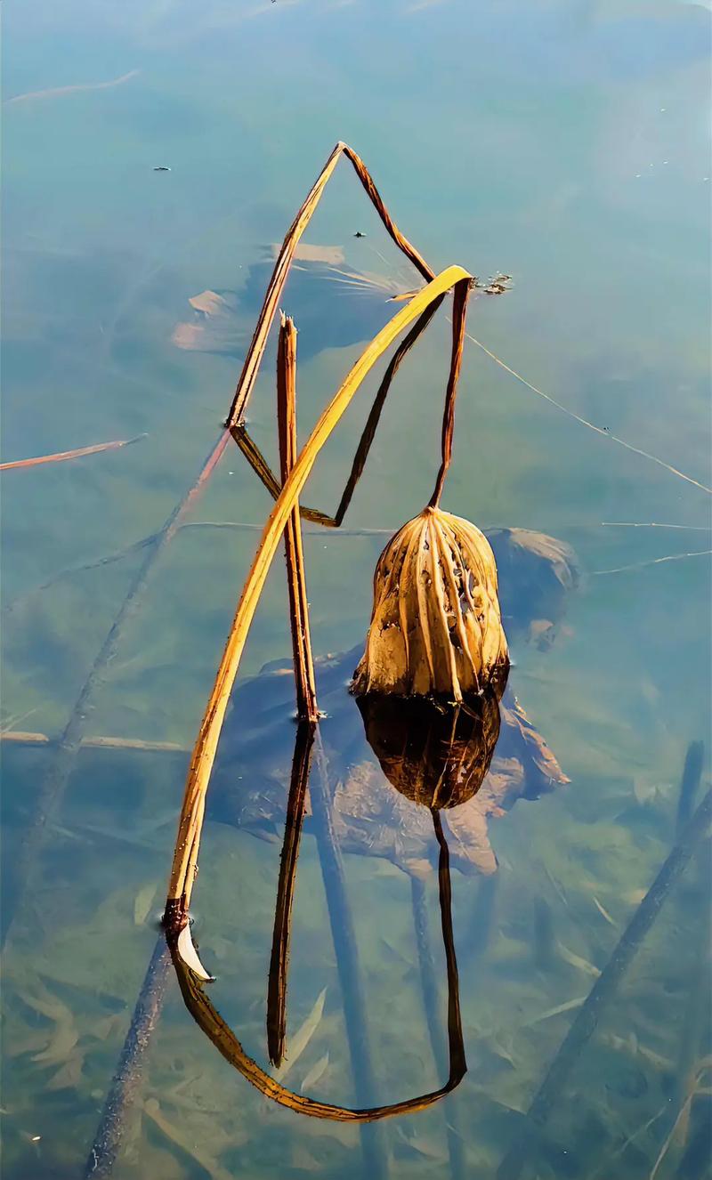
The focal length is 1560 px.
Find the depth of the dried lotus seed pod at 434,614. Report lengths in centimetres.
Roughly 81.8cm.
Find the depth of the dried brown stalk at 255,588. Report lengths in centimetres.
Roughly 67.3cm.
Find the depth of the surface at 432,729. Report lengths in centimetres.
Roughly 86.0cm.
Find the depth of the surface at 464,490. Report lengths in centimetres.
Roughly 102.9cm.
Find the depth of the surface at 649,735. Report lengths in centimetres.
Roughly 86.3cm.
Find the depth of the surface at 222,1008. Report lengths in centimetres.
Roughly 72.9cm.
